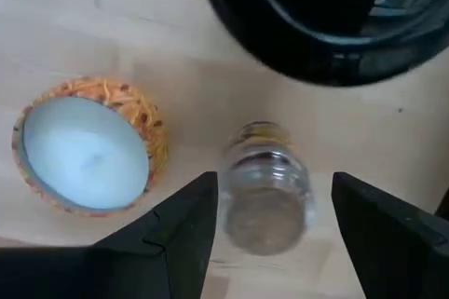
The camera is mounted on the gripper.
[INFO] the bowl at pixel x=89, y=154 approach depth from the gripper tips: 2.3 cm
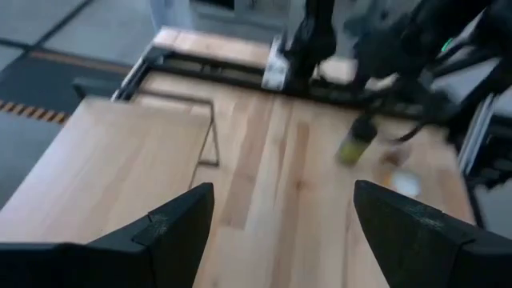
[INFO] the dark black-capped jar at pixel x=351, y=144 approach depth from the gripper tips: 35.2 cm
